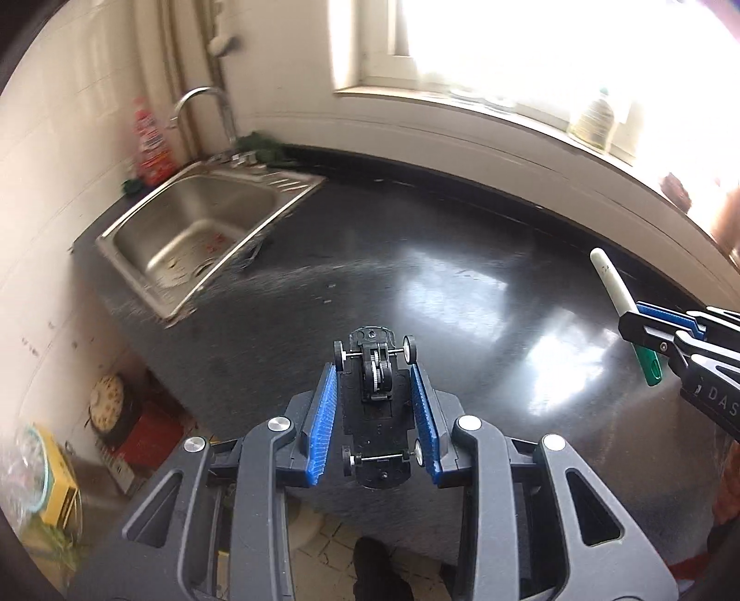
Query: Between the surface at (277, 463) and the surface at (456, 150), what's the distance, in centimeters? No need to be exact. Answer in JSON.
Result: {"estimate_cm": 51}
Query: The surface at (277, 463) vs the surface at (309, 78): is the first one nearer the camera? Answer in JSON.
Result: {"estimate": true}
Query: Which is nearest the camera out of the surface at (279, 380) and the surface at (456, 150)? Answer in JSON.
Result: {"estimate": "surface at (279, 380)"}
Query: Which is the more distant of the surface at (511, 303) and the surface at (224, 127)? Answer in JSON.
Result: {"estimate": "surface at (224, 127)"}
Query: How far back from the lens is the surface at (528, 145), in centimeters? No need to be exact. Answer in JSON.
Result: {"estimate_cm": 36}
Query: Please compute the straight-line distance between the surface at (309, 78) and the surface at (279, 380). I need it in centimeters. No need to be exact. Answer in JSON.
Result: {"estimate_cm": 55}
